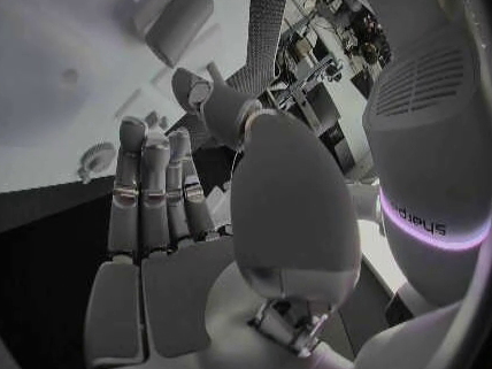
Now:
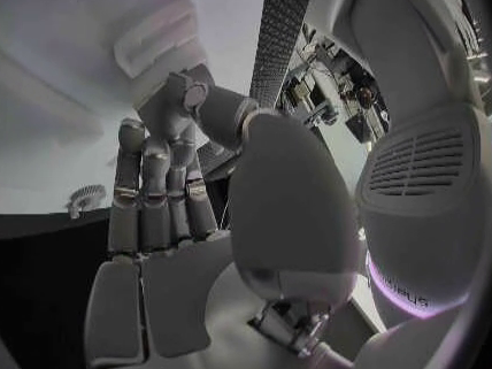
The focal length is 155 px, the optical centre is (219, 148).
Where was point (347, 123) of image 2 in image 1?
[353, 80]
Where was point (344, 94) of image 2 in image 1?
[348, 50]
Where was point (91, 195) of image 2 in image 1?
[101, 153]
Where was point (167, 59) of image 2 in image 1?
out of view
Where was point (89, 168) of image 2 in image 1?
[96, 121]
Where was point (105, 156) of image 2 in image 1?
[113, 106]
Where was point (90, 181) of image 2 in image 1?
[99, 138]
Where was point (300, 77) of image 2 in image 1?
[302, 32]
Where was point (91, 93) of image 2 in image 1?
[97, 27]
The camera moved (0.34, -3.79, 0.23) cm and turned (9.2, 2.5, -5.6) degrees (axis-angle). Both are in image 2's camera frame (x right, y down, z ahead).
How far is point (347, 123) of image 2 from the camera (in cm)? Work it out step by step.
Match in image 1: (353, 80)
Lens distortion: too large to triangulate
Depth by eye ≈ 238.6 cm
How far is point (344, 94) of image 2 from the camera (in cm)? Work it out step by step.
Match in image 1: (348, 50)
Lens distortion: too large to triangulate
Depth by eye ≈ 217.6 cm
